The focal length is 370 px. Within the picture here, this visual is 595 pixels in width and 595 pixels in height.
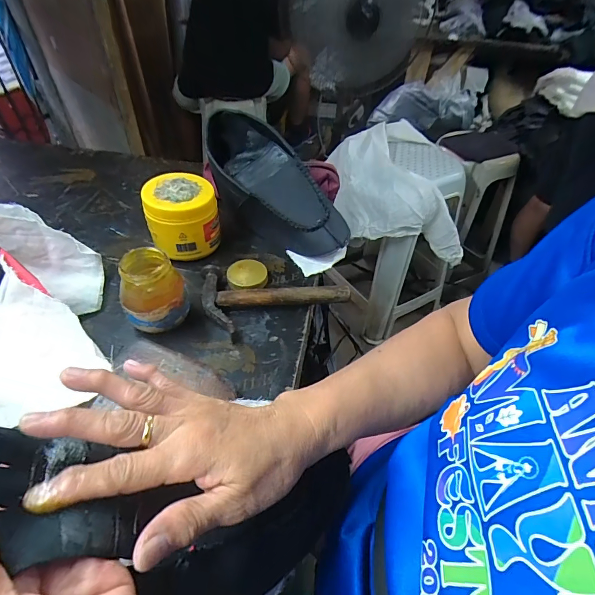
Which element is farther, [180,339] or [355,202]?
[355,202]

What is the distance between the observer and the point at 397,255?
1117 mm

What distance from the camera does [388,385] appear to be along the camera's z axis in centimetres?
30.5

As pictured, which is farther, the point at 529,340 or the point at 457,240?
the point at 457,240

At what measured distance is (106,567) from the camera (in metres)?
0.189

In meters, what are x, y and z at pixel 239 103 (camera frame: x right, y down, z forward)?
(-0.240, -0.803, 1.526)

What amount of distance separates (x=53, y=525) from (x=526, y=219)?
5.072 feet

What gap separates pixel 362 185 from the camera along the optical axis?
1.037m

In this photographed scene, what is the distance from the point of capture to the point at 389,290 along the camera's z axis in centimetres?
120.3

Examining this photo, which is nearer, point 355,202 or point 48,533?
point 48,533

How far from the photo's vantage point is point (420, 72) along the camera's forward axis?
149.3 cm

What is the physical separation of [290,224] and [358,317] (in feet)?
2.970

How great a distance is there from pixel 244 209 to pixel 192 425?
38.5 cm

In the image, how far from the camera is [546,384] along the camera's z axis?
7.29 inches

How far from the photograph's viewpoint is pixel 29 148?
0.754 m

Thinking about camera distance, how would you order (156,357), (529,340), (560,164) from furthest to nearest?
(560,164) > (156,357) > (529,340)

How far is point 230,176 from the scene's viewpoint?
0.542 meters

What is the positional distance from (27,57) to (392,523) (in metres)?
2.339

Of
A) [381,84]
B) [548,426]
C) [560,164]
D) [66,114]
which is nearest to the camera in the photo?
[548,426]

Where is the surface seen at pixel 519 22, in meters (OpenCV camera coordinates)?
(0.788, -0.976, 1.308)

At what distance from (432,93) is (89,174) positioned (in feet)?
4.205

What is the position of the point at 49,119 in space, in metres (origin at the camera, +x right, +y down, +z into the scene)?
(-1.280, -0.921, 1.903)

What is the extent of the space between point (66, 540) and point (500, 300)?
31.4 cm
